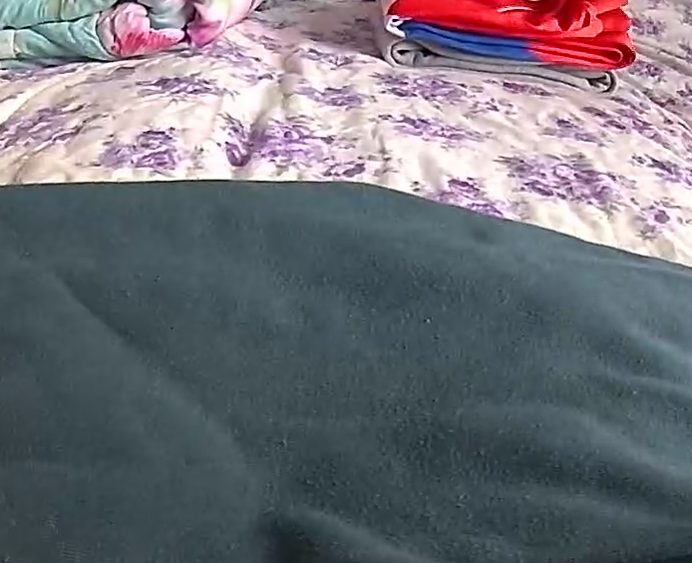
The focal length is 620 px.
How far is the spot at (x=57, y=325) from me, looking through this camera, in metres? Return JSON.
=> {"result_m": 0.150}
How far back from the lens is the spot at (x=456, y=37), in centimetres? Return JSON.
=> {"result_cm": 49.2}
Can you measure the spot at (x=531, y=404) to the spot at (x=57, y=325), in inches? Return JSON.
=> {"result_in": 5.0}
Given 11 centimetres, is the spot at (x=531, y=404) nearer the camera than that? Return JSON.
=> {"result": false}
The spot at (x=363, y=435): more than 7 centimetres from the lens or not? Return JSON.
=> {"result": true}
